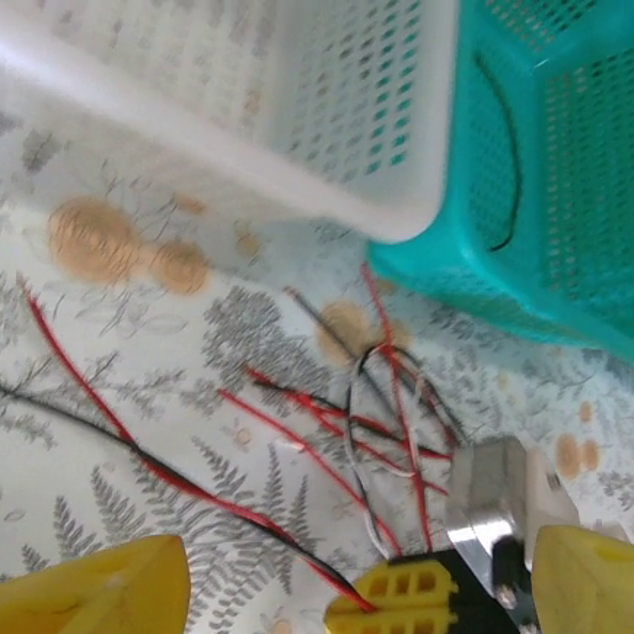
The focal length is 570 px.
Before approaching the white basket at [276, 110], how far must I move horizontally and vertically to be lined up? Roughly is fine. Left 5 centimeters; up 5 centimeters.
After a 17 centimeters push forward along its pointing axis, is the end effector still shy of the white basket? Yes.
